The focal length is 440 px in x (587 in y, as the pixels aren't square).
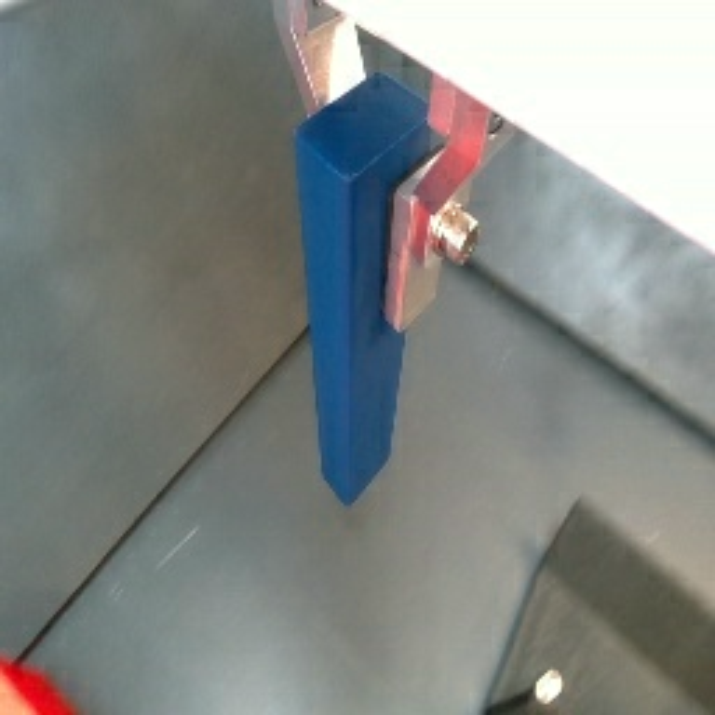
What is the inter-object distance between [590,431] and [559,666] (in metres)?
0.13

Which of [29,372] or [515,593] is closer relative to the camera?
[29,372]

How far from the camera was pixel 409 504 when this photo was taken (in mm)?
289

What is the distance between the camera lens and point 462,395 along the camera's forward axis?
329mm

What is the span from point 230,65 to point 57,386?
0.19 m

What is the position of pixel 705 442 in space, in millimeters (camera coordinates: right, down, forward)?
(262, 45, 319)

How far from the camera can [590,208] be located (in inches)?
13.42

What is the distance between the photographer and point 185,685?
0.24 m

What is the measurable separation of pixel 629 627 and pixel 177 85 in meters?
0.37

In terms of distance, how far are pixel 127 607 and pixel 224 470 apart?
0.08 meters

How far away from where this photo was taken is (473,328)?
1.177 ft

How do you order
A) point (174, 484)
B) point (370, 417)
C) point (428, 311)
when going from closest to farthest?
1. point (370, 417)
2. point (174, 484)
3. point (428, 311)

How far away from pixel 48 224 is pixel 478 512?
288mm

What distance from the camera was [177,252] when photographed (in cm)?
28.0

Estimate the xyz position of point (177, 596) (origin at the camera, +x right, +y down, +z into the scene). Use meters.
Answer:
(-0.102, 0.105, 0.257)

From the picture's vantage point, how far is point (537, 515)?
0.29m

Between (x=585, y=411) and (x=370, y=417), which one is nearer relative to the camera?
(x=370, y=417)

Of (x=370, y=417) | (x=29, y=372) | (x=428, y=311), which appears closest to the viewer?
(x=370, y=417)

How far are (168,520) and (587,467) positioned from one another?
28.5 centimetres

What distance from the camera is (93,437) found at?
0.830 feet

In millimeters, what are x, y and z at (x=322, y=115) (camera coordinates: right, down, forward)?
(-8, -52, 125)

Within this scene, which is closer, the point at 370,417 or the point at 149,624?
the point at 370,417

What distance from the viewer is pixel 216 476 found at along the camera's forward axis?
0.956ft
